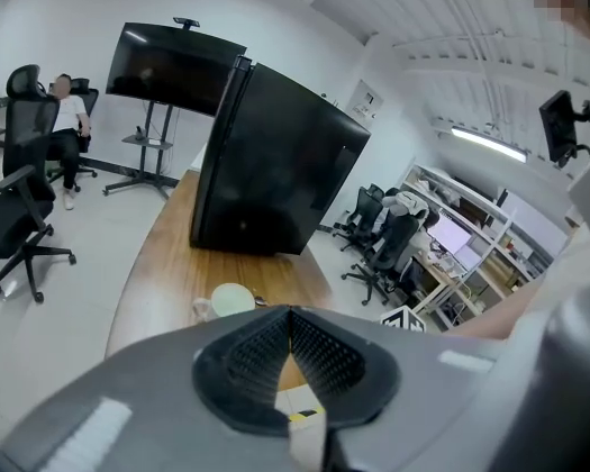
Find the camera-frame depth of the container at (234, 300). Roughly 29.1 cm.
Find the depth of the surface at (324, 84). Roughly 148.6 cm.
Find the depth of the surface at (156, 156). Roughly 147.0 cm.
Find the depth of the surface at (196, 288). Roughly 35.9 cm.
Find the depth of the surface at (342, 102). Roughly 165.5 cm.
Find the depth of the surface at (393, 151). Roughly 237.6 cm.
